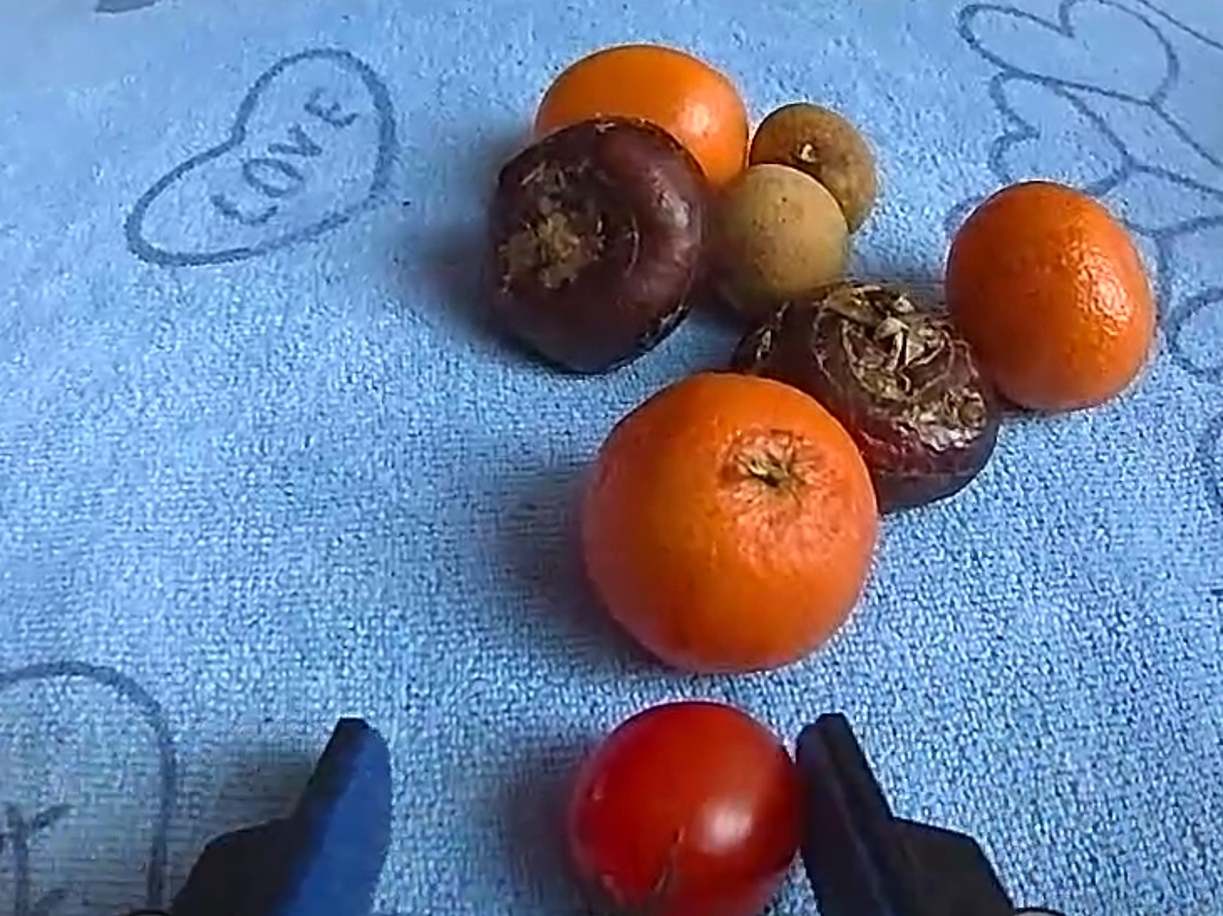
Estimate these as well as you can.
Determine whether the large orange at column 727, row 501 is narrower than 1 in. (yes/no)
no
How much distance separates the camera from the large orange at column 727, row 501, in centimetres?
12.2 cm
